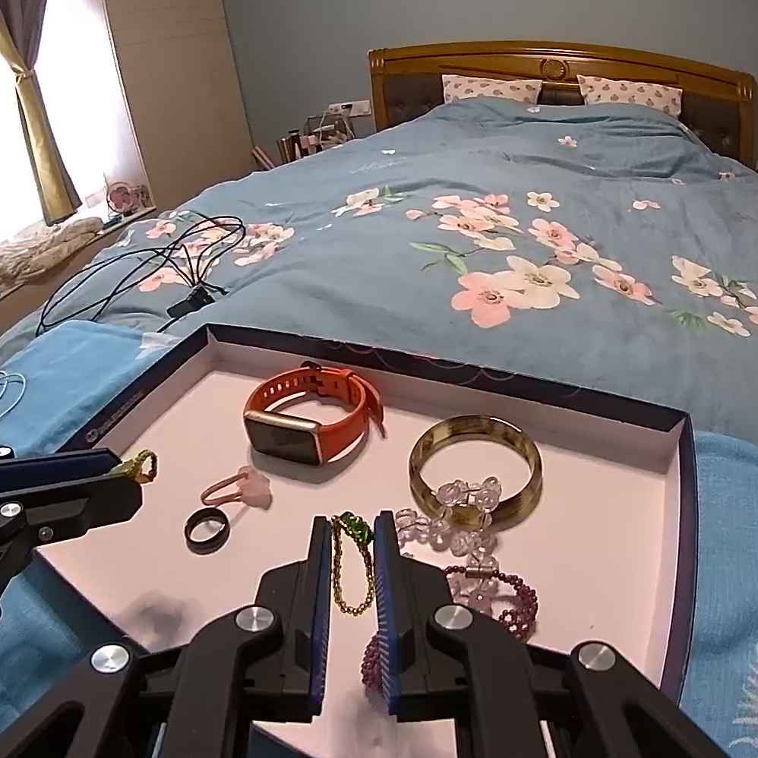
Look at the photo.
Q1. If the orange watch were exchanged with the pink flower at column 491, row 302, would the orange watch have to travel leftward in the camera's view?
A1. No

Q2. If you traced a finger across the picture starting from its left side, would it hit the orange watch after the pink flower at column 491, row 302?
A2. No

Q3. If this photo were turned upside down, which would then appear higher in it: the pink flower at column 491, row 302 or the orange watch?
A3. The orange watch

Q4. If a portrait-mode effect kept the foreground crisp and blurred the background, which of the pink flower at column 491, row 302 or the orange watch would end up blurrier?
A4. The pink flower

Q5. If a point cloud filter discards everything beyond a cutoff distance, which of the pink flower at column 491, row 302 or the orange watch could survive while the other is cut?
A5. The orange watch

